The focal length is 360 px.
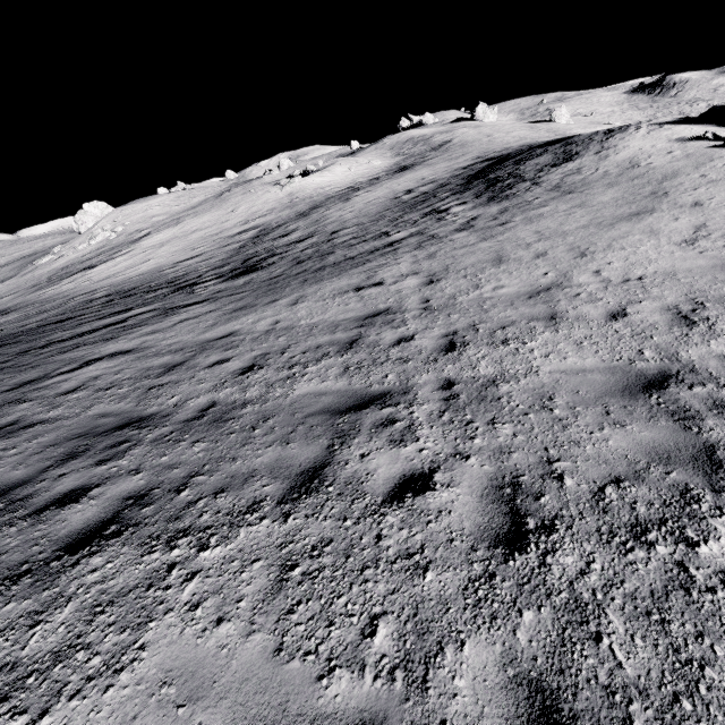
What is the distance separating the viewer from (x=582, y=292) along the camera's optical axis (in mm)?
8094

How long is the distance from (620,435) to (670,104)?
90326mm

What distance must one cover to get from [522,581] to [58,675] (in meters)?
3.38

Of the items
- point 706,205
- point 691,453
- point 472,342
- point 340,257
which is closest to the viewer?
point 691,453

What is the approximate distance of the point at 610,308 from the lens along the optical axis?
7.27 metres

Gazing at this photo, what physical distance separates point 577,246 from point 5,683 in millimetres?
12979

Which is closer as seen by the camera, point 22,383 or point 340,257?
point 22,383

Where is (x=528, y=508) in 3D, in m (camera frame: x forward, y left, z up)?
(3.42, -1.57, -1.37)

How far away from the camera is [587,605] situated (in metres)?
2.59

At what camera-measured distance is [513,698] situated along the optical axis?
2.18 metres

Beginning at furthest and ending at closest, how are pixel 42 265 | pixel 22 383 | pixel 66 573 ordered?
1. pixel 42 265
2. pixel 22 383
3. pixel 66 573

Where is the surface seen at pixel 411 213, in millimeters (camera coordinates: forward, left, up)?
(19766, -2687, 8122)

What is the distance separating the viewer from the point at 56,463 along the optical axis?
5223 millimetres

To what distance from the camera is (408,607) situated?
2711 millimetres

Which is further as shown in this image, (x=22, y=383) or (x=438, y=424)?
(x=22, y=383)

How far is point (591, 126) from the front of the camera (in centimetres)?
4578

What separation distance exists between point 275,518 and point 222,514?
1.90 feet

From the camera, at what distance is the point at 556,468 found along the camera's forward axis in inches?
151

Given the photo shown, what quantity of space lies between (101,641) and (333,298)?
915 cm

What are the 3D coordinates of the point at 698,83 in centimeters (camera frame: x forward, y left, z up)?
(7319, -6781, 5638)

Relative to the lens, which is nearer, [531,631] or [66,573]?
[531,631]

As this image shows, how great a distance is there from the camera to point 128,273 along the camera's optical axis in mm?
26922

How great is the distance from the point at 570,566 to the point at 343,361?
16.4ft
